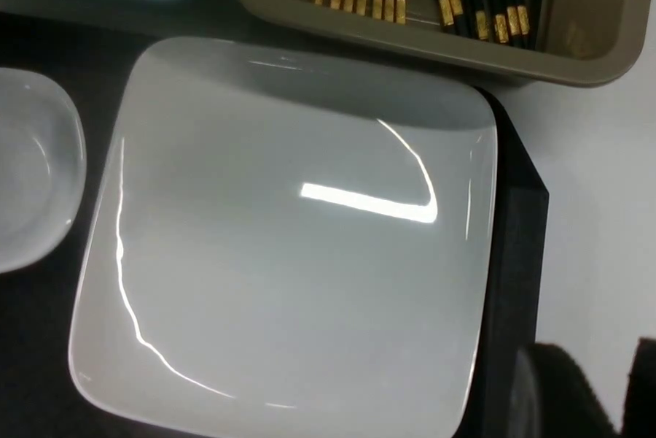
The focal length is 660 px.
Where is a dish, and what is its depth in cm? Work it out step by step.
Location: (275, 326)
Endpoints: (95, 217), (485, 282)
Apparent span = √((485 - 95)² + (282 - 217)²) = 395 px
True span ≈ 23.2 cm
Distance = focal length · true span / apparent span = 660 · 23.2 / 395 = 38.8 cm
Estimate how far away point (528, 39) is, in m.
0.419
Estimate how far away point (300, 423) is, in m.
0.380
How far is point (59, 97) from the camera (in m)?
0.397
